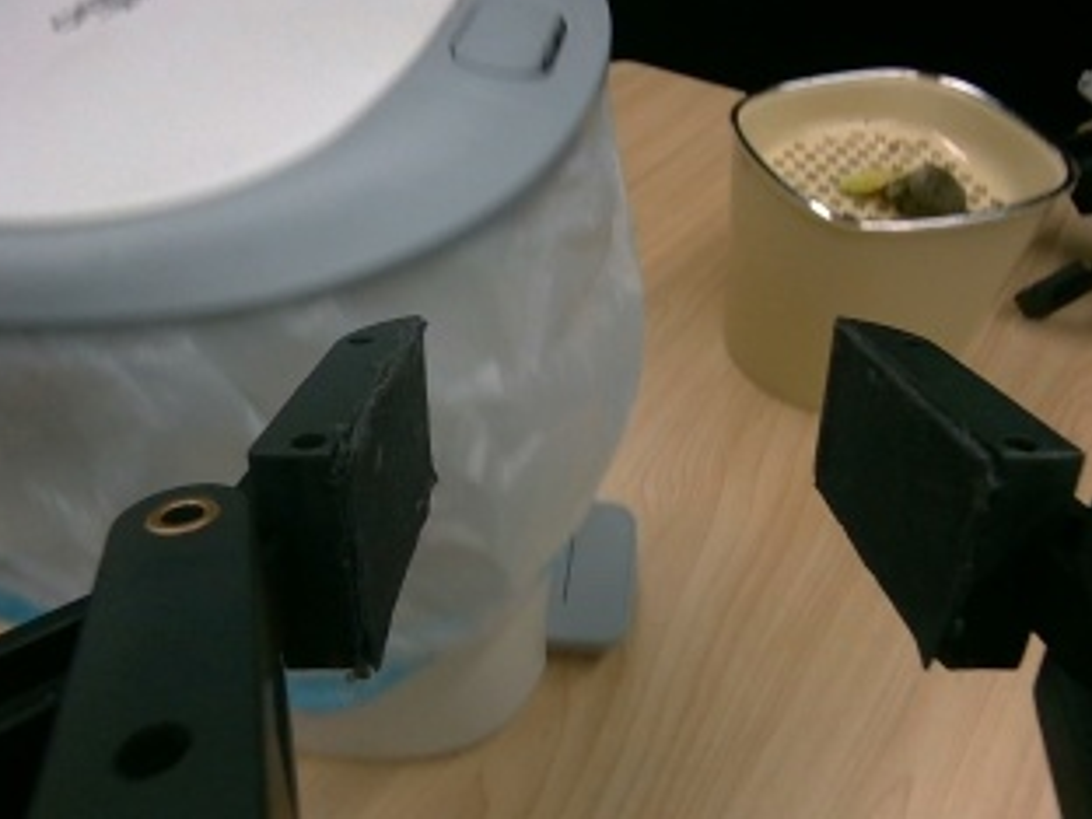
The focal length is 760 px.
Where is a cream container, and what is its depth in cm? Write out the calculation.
Location: (862, 239)
Endpoints: (729, 239), (1030, 239)
Size in pixels = 1030 - 729 = 301 px
Actual size: about 14.0 cm
Depth = focal length * actual size / size in pixels = 760 * 14.0 / 301 = 35.3 cm
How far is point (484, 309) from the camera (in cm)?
13.8
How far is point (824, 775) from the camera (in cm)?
29.3
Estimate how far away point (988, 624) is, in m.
0.08
